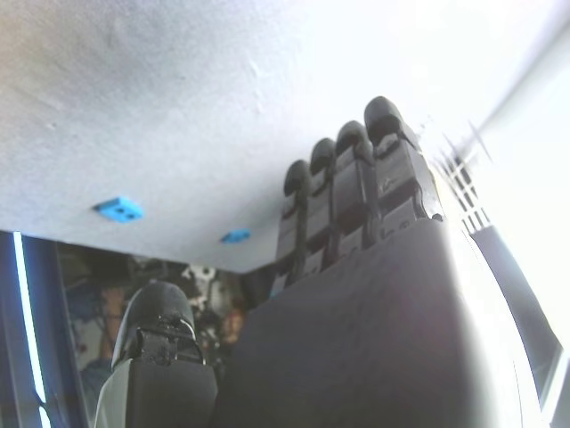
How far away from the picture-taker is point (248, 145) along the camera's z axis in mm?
302

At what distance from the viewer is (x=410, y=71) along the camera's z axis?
29.2 cm

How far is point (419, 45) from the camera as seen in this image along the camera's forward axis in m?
0.262

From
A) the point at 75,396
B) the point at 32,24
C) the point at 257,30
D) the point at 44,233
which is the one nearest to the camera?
the point at 32,24

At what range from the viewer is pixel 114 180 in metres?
0.270

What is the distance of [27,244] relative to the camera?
19.64 inches

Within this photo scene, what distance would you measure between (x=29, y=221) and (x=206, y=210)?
0.184 metres

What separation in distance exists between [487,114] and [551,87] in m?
0.103

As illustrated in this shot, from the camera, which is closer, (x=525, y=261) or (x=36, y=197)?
(x=36, y=197)

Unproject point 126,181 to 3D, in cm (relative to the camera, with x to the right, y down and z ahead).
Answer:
(-17.0, -4.4, 27.8)

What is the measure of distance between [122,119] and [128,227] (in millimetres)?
192

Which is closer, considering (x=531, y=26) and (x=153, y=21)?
(x=153, y=21)

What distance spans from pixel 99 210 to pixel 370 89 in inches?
11.85

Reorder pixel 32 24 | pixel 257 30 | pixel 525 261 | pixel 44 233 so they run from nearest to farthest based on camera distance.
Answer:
pixel 32 24 → pixel 257 30 → pixel 44 233 → pixel 525 261

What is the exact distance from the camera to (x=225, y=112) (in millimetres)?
246

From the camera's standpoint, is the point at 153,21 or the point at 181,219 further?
the point at 181,219

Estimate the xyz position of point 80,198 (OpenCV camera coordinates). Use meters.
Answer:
(-0.210, -0.028, 0.273)

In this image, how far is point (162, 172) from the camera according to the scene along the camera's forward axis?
0.287 m

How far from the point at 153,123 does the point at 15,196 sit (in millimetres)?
133

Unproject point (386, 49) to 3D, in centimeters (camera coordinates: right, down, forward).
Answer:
(6.9, -15.3, 25.0)

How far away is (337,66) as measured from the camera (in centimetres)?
24.7

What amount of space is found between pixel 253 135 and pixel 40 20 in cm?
17.2

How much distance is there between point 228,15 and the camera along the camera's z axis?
173 mm
